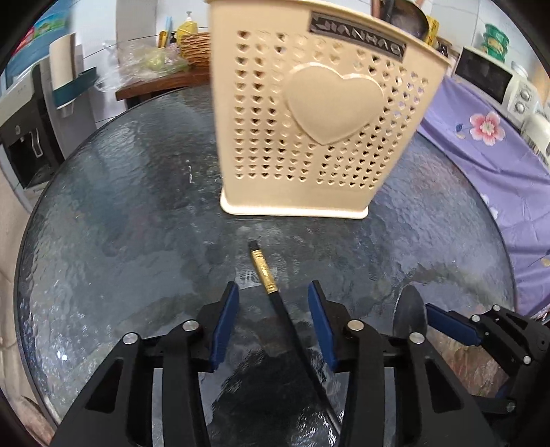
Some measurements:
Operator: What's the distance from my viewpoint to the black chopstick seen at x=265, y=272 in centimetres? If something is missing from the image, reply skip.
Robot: 13.9 cm
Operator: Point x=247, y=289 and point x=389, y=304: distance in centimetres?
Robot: 10.6 cm
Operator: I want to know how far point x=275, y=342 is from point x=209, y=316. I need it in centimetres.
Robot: 5.0 cm
